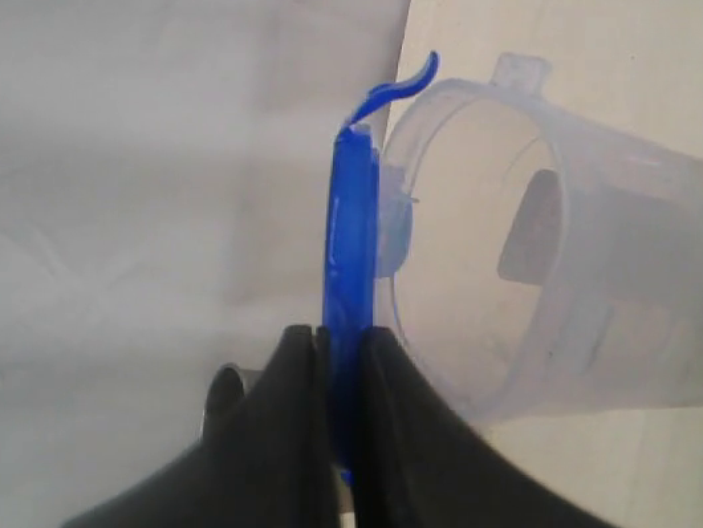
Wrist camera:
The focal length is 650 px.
Prompt: Quick one: depth of the surface at [634, 482] (millimetres)? Just the number.
Response: 303

Prompt: What distance separates the surface at [65, 29] from the camera (millimetres)? Just the number.
Response: 436

Prompt: what is distance of the surface at [460, 53] to the camera
I need it in millimetres. Just the number.
Response: 454

Prompt: For my depth test, please say which of the surface at [246, 482] and the surface at [654, 124] is the farther object.
Response: surface at [654, 124]

Prompt: which one is more distant the surface at [124, 45] or the surface at [297, 364]
Response: surface at [124, 45]

